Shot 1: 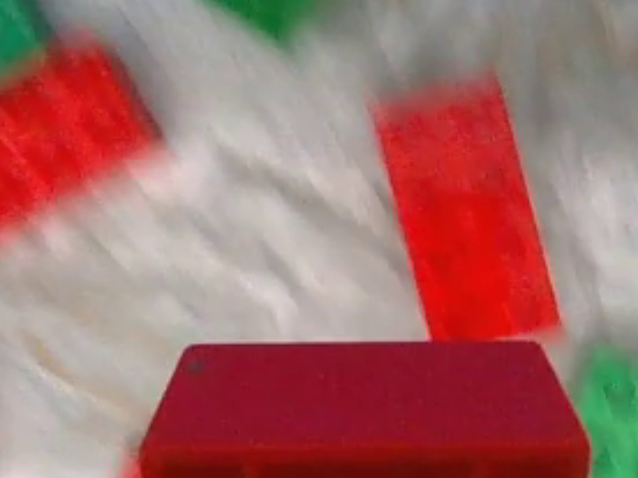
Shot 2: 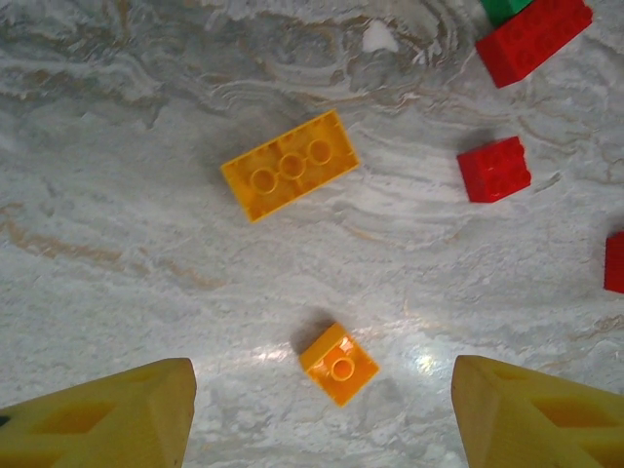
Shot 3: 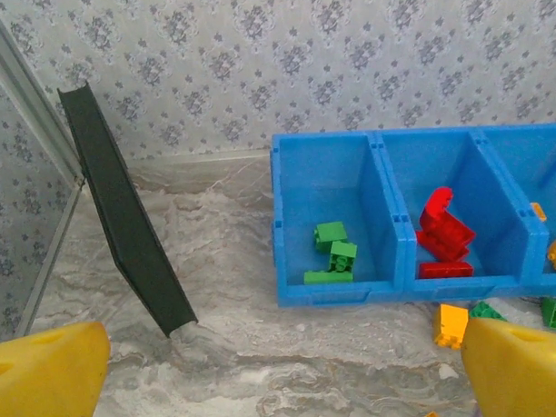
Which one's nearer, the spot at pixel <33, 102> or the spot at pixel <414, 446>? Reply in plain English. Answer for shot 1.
That would be the spot at pixel <414, 446>.
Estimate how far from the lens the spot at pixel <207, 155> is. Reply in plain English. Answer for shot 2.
20.0 cm or so.
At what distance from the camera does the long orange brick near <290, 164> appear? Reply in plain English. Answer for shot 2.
19.3 cm or so.
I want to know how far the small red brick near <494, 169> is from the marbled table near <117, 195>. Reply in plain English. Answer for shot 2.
Approximately 20.7 cm.
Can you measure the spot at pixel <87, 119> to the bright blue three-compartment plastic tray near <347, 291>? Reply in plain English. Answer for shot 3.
Approximately 40.3 cm.
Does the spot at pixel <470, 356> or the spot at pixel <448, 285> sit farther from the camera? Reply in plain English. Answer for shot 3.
It would be the spot at pixel <448, 285>.
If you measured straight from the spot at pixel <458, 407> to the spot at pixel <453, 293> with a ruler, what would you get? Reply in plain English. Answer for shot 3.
About 12.6 cm apart.
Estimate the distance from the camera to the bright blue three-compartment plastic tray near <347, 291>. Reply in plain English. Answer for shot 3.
That's 43.0 cm.
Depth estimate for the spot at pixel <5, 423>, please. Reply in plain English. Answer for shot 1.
Approximately 25.0 cm.
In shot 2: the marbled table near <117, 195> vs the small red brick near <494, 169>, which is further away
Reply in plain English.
That's the small red brick.
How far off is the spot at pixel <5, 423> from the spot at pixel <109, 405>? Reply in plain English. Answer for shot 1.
Around 3.0 cm, point to point.
